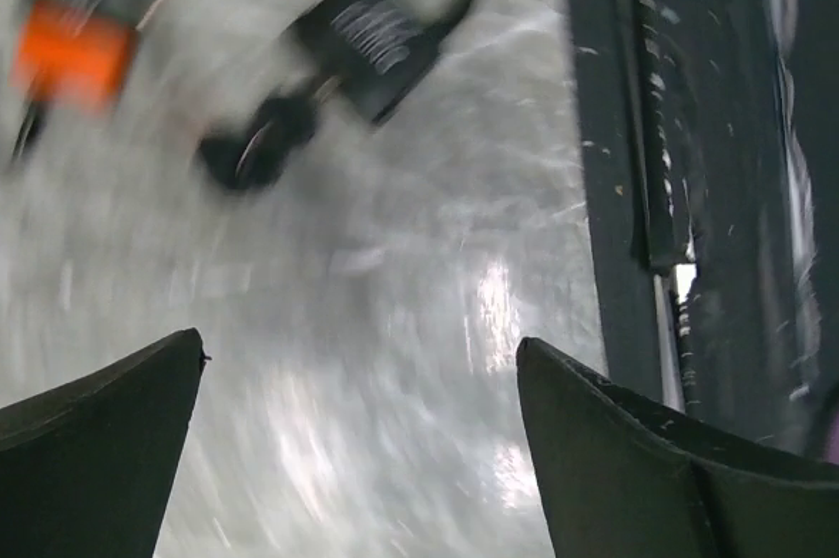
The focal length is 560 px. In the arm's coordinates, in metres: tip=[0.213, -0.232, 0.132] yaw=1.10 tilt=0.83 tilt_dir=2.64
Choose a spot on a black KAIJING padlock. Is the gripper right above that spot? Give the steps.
Black KAIJING padlock: pixel (365, 41)
Spot straight below the gripper: (361, 306)
Offset right in the image ≈ 0.001 m
Offset up in the image ≈ 0.116 m
Image right, in the arm's axes = (cos(yaw), sin(yaw)) = (cos(1.10), sin(1.10)) = (0.454, 0.891)
Image up, in the arm's axes = (-sin(yaw), cos(yaw)) = (-0.891, 0.454)
Move = offset right × image right + offset up × image up = 0.001 × (0.454, 0.891) + 0.116 × (-0.891, 0.454) = (-0.103, 0.054) m
Target = tip + move = (0.213, -0.232) + (-0.103, 0.054) = (0.110, -0.178) m
Distance to move = √((-0.103)² + 0.054²) = 0.116 m
Lined up (within 0.02 m)? 0.116 ≥ 0.02, so no
